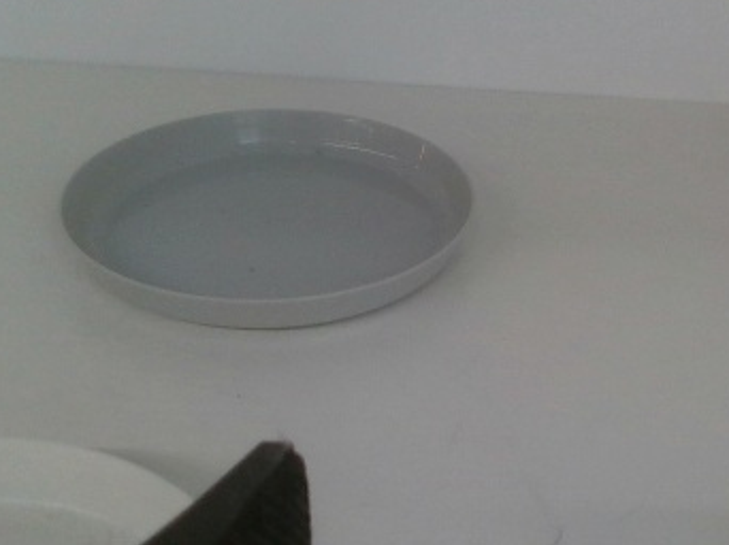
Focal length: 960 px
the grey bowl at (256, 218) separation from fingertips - 37.5 centimetres
